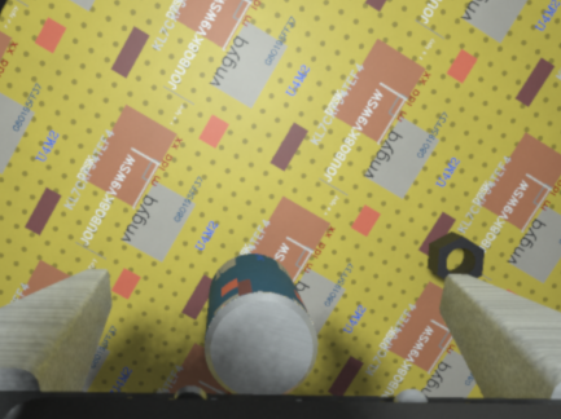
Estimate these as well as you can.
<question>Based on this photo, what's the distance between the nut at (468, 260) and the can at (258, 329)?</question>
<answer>214 millimetres</answer>
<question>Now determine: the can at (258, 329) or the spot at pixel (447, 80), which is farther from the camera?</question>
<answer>the spot at pixel (447, 80)</answer>
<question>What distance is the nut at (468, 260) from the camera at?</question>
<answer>427 millimetres</answer>
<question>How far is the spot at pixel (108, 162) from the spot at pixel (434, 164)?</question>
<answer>276 millimetres</answer>
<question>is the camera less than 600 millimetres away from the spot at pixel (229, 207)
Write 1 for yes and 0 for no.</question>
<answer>1</answer>
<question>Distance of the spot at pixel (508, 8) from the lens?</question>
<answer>406 millimetres</answer>
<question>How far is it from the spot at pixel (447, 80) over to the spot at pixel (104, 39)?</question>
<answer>284 millimetres</answer>
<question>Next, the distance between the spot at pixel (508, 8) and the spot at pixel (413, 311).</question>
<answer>267 millimetres</answer>
